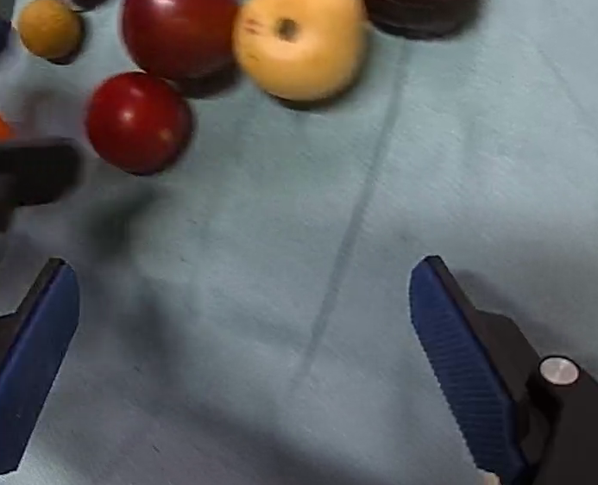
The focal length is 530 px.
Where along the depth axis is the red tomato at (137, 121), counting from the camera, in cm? Looks like 14.7 centimetres.
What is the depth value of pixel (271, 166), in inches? Approximately 6.1 inches.
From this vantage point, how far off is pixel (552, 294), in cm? Depth: 13.0 centimetres.
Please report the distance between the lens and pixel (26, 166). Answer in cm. 10.6 centimetres from the camera.
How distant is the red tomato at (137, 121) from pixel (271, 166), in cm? 4.2 centimetres or so.
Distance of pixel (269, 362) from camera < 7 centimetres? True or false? false
